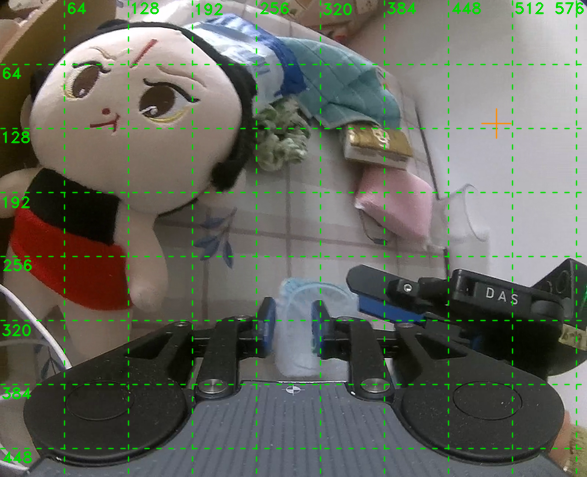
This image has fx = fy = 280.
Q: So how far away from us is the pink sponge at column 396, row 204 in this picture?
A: 27.9 cm
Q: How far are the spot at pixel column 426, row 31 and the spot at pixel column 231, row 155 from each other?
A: 53.6 cm
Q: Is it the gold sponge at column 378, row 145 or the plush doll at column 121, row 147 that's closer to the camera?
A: the plush doll
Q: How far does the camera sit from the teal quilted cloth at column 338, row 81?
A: 25.6 cm
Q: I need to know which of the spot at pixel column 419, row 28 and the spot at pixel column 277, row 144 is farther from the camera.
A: the spot at pixel column 419, row 28
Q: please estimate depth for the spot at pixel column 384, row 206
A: 27.2 cm
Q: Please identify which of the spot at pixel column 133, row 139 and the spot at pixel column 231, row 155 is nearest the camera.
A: the spot at pixel column 133, row 139
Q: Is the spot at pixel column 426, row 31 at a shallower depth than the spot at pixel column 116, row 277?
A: no
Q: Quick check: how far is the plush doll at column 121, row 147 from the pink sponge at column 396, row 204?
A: 25.8 cm
